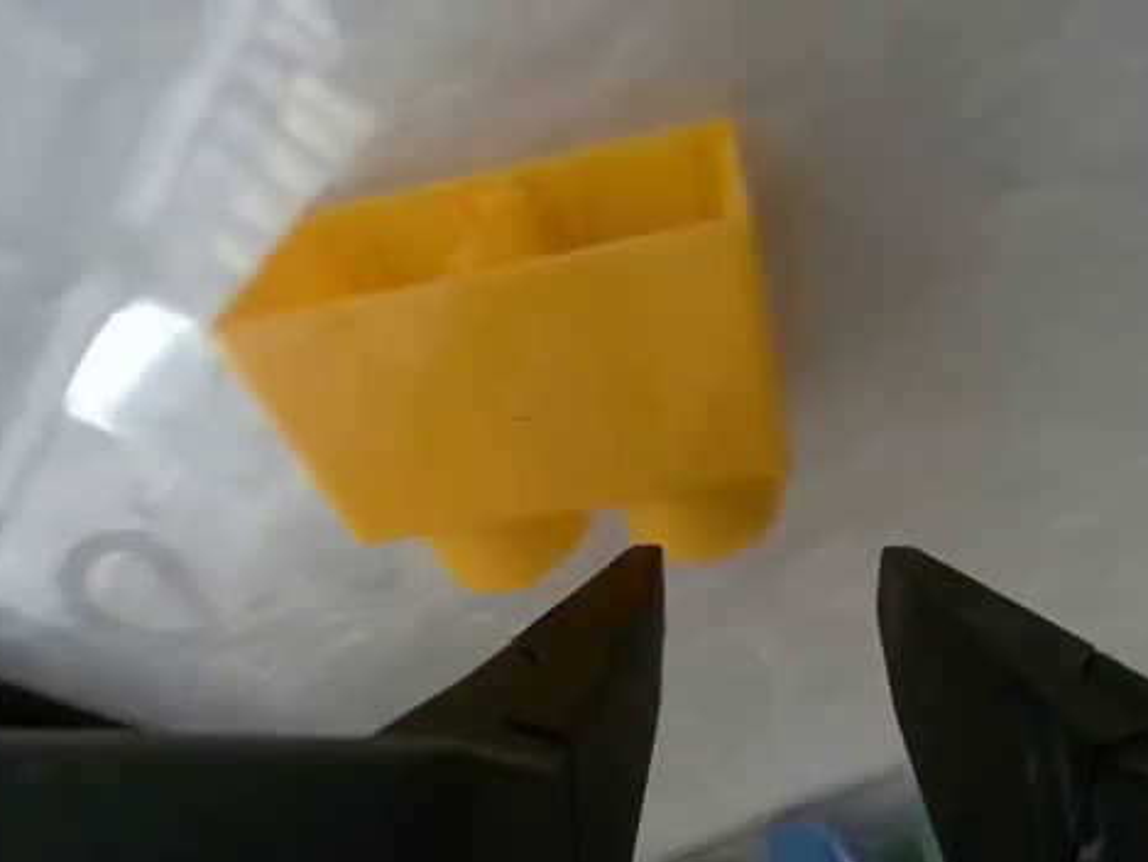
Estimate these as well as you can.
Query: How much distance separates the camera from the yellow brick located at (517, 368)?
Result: 9.1 cm
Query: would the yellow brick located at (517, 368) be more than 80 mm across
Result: no
